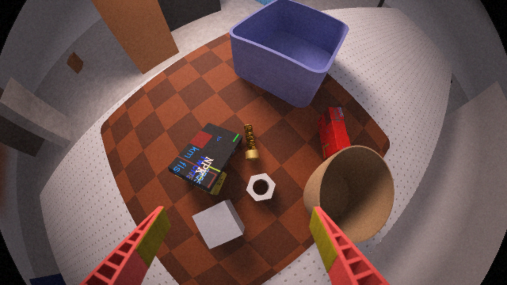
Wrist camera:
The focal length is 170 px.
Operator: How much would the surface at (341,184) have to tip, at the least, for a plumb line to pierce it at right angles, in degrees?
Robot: About 1°.
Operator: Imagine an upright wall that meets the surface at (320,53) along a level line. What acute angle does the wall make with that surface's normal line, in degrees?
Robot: About 1°.
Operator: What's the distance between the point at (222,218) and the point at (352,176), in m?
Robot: About 0.18 m.
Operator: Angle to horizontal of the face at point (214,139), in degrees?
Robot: About 30°.
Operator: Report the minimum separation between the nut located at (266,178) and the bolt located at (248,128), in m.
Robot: About 0.02 m.
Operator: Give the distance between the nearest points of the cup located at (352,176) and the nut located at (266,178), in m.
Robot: About 0.04 m.
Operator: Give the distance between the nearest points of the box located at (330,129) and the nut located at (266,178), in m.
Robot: About 0.08 m.
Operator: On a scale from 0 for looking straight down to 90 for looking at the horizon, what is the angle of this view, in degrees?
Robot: About 18°.
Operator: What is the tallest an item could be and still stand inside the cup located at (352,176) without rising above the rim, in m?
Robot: About 0.08 m.
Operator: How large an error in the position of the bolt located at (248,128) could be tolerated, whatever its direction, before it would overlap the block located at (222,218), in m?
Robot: About 0.06 m.
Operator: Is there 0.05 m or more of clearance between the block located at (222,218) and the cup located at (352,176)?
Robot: Yes.
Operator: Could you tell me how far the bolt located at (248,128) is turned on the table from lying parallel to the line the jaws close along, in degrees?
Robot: About 82°.
